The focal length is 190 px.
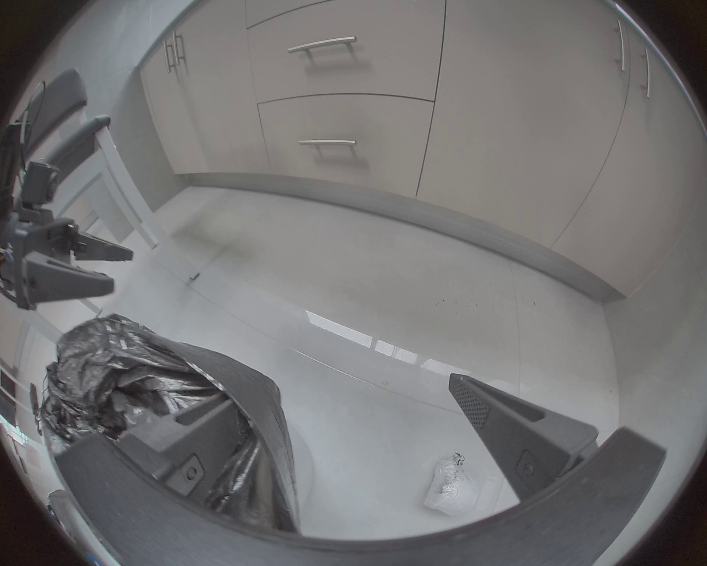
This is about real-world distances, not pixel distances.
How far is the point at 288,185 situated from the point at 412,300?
1.902 ft

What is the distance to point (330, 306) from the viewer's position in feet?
1.258

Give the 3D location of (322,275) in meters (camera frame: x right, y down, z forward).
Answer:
(-0.072, -0.018, 0.431)

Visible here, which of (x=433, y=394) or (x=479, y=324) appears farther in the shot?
(x=479, y=324)

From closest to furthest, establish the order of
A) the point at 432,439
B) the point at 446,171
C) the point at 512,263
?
the point at 432,439, the point at 446,171, the point at 512,263

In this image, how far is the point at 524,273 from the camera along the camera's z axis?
0.446 meters

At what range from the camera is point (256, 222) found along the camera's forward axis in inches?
22.21

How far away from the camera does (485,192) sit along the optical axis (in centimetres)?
34.8

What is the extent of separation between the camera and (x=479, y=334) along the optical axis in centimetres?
34.3

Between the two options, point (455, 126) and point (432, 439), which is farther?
point (455, 126)

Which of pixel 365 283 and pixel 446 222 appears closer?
pixel 365 283

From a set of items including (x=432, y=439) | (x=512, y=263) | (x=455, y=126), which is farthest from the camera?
(x=512, y=263)

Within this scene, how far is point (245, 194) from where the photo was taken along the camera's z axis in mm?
689

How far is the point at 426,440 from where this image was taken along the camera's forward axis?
0.238 m

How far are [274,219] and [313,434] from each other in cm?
58.0

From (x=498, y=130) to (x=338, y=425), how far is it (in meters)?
0.589

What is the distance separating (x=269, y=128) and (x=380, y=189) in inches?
14.24

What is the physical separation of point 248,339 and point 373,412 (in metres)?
0.266

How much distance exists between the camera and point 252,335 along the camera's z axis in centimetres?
34.1

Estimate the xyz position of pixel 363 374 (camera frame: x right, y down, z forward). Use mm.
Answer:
(17, 154, 305)

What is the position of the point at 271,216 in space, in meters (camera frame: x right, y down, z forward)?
(-0.274, -0.220, 0.580)

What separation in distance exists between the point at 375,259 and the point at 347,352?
0.232 meters

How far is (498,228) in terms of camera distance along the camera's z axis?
16.94 inches
